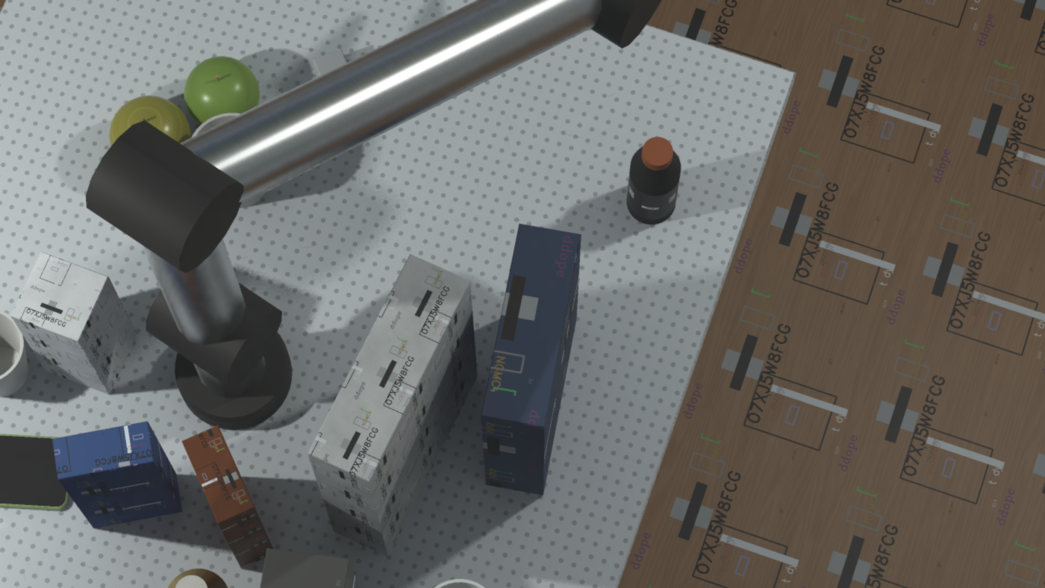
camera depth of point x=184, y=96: 2.55 m
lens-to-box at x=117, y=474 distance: 2.29 m
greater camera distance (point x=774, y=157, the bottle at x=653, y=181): Point x=774, y=157
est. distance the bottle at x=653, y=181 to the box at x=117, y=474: 0.59 m
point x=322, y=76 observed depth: 2.10 m
